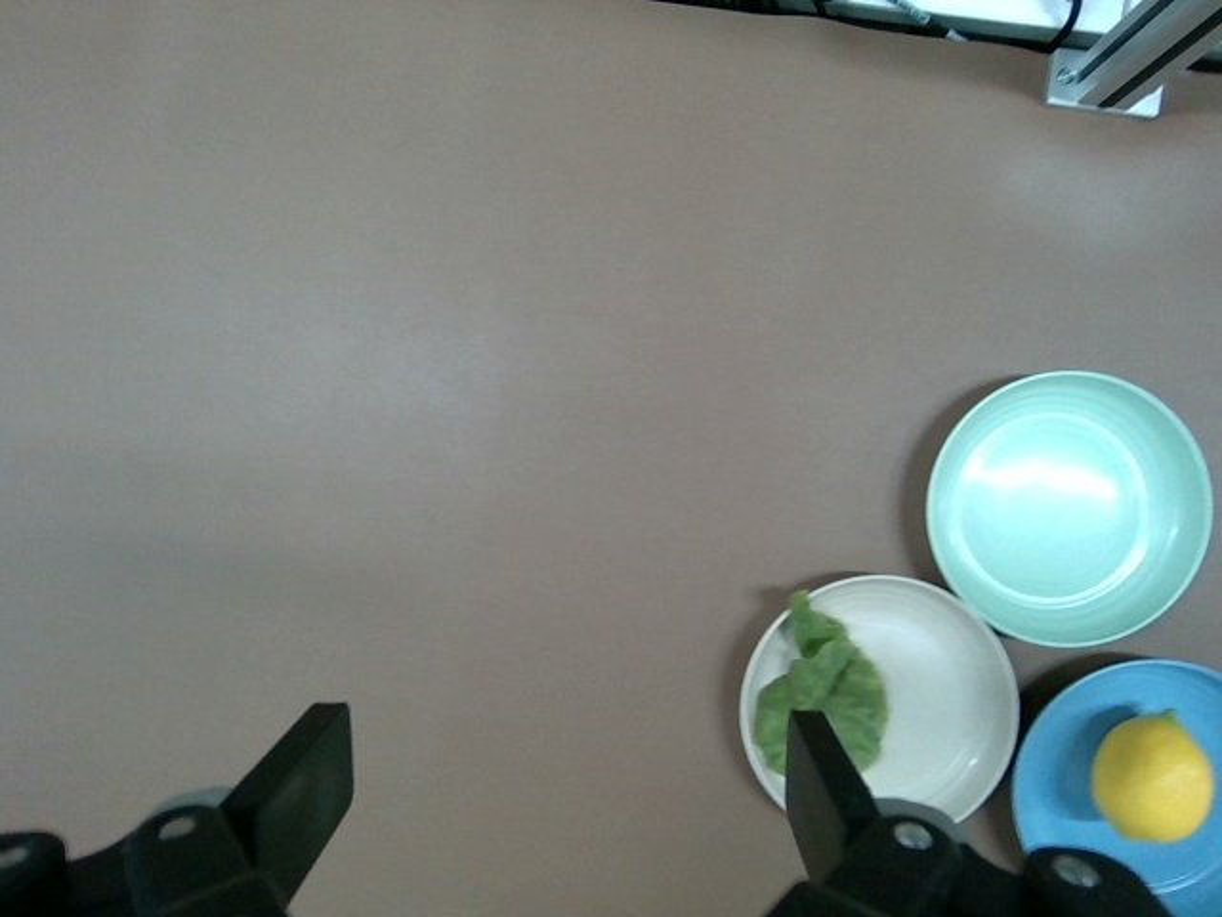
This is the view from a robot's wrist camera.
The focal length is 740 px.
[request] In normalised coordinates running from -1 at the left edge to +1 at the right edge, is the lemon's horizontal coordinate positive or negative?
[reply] positive
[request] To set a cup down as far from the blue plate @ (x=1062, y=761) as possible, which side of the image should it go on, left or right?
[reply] left
